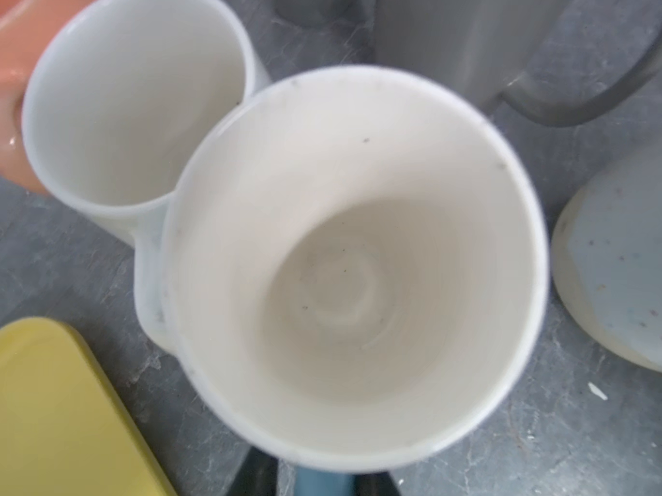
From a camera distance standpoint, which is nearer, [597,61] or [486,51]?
[486,51]

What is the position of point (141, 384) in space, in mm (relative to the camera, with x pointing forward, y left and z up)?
(165, 101, -68)

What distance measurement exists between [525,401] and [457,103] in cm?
14.1

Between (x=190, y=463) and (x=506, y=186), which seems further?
(x=190, y=463)

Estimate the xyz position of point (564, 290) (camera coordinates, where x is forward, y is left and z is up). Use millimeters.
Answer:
(152, -105, -18)

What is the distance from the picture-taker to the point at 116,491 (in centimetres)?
15.1

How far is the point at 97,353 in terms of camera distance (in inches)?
6.71

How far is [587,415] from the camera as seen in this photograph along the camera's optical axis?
15.3cm

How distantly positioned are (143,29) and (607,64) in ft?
0.77

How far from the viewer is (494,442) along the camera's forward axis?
152 millimetres

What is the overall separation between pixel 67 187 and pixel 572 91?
0.24m

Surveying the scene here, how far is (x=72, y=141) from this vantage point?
0.364ft

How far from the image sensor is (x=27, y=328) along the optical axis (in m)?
0.16

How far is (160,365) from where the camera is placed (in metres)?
0.17

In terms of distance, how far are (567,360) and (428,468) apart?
8.1cm

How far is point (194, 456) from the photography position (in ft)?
0.51

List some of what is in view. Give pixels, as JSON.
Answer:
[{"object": "blue mug", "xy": [354, 269]}]

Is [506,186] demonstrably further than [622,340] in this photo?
No
